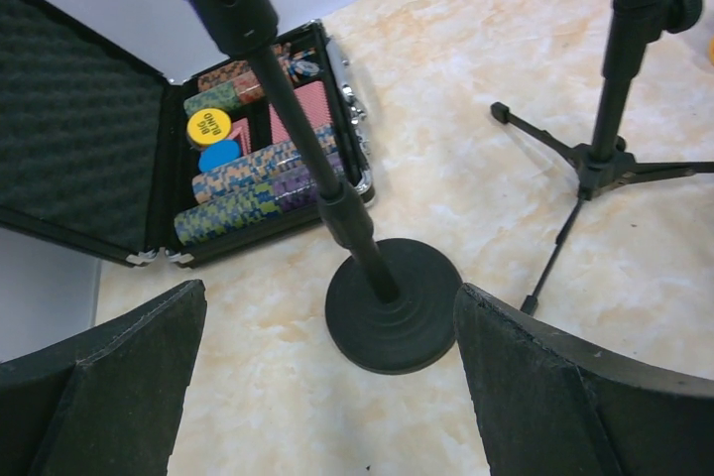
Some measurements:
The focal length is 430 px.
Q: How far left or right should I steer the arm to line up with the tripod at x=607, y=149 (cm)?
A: Right: 18.7 cm
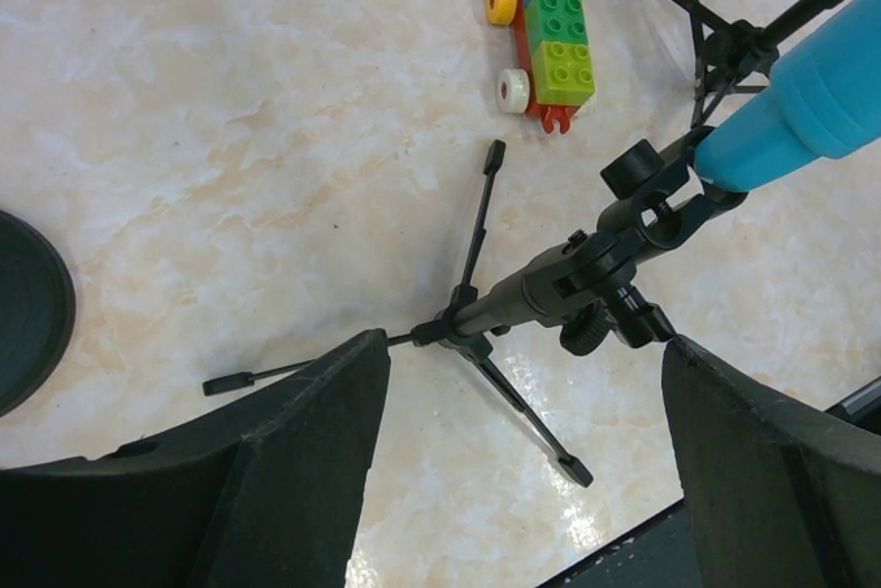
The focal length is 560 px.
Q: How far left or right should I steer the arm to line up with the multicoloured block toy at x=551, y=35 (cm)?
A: Right: 1.9 cm
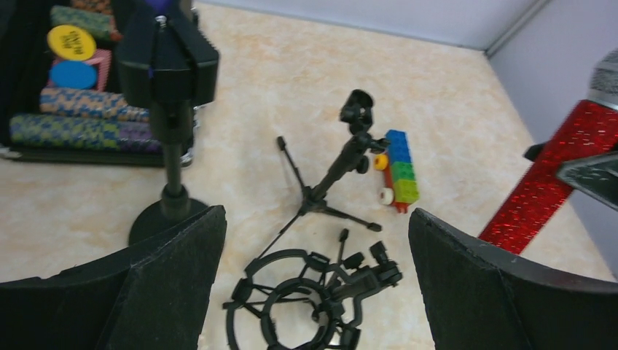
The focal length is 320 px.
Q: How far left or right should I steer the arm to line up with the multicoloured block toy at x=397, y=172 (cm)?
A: Right: 13.3 cm
